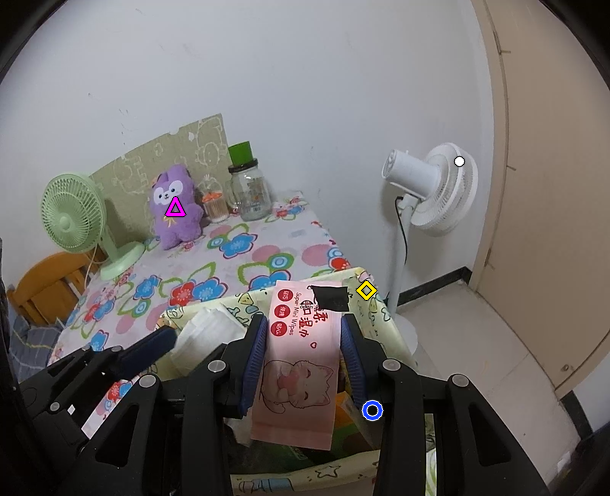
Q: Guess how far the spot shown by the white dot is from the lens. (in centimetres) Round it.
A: ~46 centimeters
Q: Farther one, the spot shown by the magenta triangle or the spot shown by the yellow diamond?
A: the spot shown by the magenta triangle
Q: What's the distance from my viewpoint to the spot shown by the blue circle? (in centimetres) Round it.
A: ~6 centimeters
